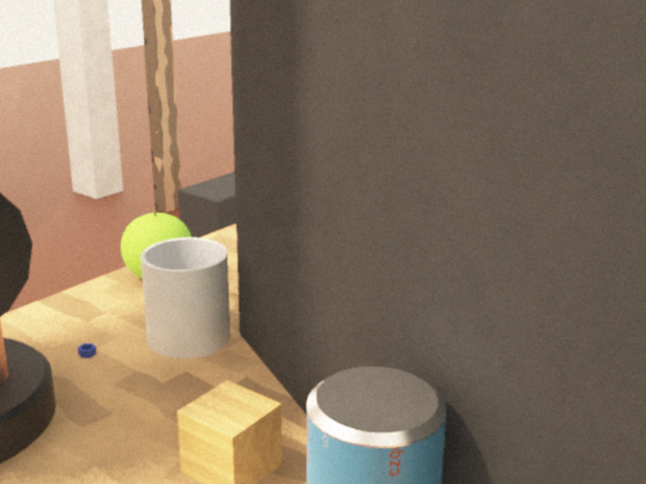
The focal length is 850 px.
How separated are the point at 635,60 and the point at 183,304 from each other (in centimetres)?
44.6

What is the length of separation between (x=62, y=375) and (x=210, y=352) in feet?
0.38

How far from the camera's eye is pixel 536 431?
36.8cm

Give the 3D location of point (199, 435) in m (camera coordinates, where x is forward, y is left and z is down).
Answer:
(0.523, 0.076, 0.119)

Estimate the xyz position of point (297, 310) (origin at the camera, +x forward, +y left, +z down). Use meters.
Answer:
(0.593, 0.018, 0.048)

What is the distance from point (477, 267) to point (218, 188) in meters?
2.08

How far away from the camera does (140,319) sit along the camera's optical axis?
29.25 inches

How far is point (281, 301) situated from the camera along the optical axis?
0.62m

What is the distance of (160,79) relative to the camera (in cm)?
265.5

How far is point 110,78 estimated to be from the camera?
285.8 cm

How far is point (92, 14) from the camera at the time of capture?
107.92 inches

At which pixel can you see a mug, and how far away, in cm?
[186, 297], 66.1 cm

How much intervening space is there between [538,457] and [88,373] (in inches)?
15.71

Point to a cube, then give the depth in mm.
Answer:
(230, 439), 506 mm

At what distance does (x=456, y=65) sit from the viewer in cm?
37.7

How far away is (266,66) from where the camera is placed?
1.882 ft
